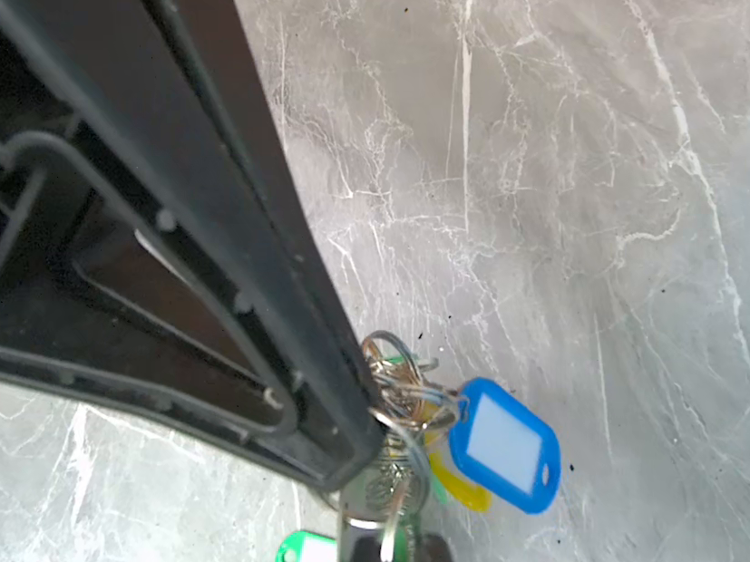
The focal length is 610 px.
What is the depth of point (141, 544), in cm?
27.8
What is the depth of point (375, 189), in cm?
35.4
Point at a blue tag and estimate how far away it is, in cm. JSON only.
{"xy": [503, 441], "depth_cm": 15.4}
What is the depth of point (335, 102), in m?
0.385
